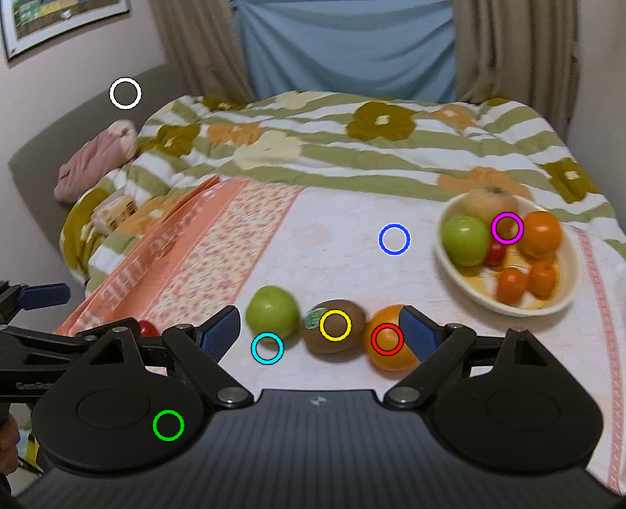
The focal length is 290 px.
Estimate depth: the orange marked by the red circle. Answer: About 22.3 cm
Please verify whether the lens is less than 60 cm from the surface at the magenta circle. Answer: Yes
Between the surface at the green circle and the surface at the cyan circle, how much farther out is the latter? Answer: About 23.2 cm
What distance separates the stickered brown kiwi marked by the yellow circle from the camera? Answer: About 23.7 cm
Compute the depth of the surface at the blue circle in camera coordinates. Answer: About 35.7 cm
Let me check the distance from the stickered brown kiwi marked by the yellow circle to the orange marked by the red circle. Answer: About 4.6 cm
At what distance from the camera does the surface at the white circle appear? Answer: About 103.4 cm
